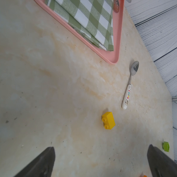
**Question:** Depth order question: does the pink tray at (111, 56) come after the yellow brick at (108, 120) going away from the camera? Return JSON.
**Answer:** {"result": true}

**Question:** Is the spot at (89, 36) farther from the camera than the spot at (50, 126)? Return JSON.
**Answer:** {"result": true}

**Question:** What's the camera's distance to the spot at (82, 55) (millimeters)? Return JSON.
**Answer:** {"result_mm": 208}

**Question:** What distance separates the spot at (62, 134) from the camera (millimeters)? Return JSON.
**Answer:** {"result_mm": 160}

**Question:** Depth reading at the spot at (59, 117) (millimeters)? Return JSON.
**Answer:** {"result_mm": 160}

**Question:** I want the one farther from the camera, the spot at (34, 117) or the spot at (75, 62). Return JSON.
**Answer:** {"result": "spot at (75, 62)"}

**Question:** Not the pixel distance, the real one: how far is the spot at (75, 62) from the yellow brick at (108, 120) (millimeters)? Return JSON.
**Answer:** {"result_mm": 132}

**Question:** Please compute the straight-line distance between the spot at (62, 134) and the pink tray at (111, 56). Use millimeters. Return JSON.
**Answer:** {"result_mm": 214}

